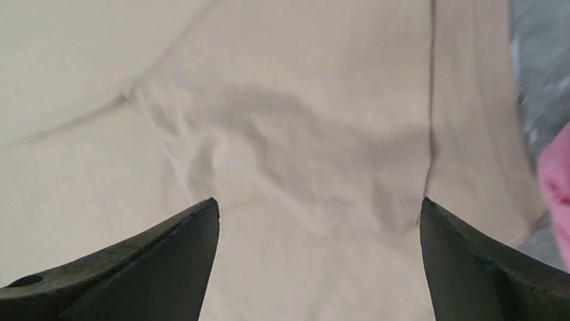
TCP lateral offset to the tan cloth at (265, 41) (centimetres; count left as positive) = +4
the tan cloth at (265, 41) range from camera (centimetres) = 25
